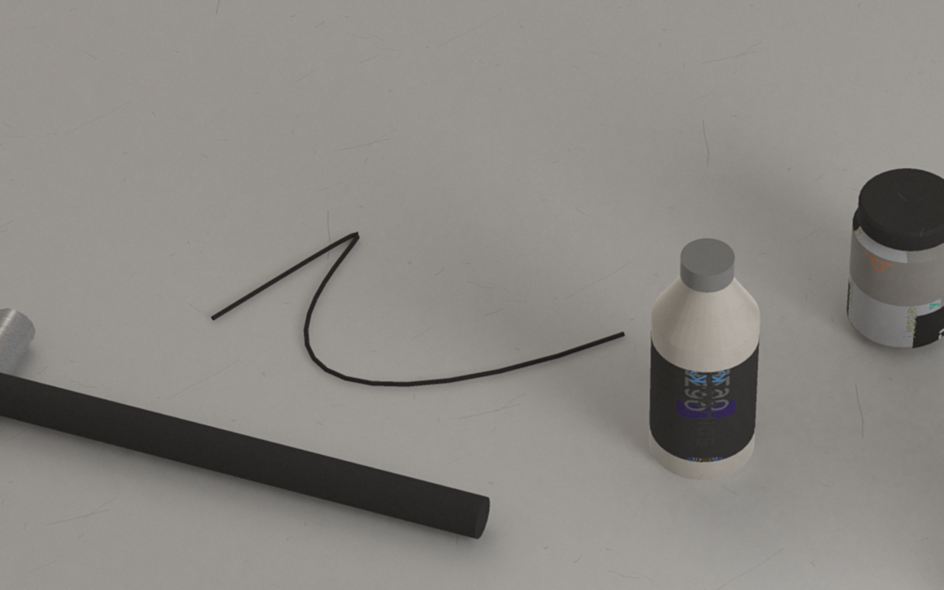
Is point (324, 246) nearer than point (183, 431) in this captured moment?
No

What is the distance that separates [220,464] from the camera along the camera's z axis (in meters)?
2.163

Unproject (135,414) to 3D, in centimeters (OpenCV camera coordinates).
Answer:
(-19.4, 6.9, 217.9)

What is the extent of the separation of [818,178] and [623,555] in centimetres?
33.7

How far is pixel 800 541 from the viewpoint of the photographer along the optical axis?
213.2 centimetres

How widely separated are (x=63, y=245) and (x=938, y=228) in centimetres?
53.8

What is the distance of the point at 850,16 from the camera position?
2460mm

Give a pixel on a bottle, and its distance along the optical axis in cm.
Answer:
[703, 366], 210.4 cm

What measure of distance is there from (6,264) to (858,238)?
0.520 metres

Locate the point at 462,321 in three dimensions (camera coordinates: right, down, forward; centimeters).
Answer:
(-0.6, 1.6, 226.4)

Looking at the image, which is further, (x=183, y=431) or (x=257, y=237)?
(x=257, y=237)

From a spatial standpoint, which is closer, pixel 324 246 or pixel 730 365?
pixel 730 365

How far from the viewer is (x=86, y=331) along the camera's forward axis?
89.18 inches

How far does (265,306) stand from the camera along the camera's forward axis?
227.7cm

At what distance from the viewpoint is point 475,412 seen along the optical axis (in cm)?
221.0

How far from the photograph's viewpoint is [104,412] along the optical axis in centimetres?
218.1

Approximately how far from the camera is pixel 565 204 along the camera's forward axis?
2337mm

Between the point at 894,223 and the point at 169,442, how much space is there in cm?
43.5
